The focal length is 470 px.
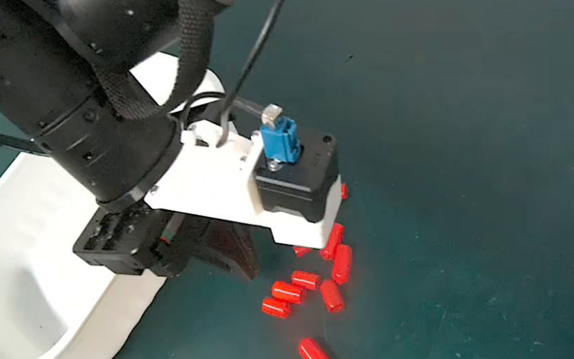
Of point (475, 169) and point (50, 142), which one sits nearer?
point (50, 142)

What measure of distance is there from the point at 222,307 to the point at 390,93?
0.21 m

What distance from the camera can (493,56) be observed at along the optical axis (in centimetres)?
39.1

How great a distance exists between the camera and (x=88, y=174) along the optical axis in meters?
0.24

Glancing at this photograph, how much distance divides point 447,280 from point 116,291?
225 mm

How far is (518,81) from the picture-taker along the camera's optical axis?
37.1 centimetres

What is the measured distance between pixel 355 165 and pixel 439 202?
70 mm

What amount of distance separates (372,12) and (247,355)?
1.032 ft

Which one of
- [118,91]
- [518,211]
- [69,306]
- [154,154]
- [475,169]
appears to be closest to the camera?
[118,91]

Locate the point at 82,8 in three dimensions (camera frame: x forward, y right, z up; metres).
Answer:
(0.178, -0.079, 0.061)

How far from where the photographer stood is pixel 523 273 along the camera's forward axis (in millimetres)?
298

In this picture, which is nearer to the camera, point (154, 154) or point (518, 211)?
point (154, 154)

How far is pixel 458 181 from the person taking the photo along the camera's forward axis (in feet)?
1.13

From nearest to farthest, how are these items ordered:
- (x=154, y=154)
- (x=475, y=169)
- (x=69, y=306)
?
(x=154, y=154) → (x=475, y=169) → (x=69, y=306)

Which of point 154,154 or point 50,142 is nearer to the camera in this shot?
point 50,142

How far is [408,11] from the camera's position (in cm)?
44.5

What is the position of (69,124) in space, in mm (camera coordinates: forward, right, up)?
(216, -102, 24)

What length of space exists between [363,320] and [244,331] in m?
0.09

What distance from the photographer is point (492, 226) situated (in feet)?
1.05

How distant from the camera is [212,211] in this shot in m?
0.24

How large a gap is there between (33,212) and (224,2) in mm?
325

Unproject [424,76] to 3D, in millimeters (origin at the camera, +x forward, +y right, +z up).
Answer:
(401, 115, 80)

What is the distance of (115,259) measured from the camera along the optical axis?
0.866 feet
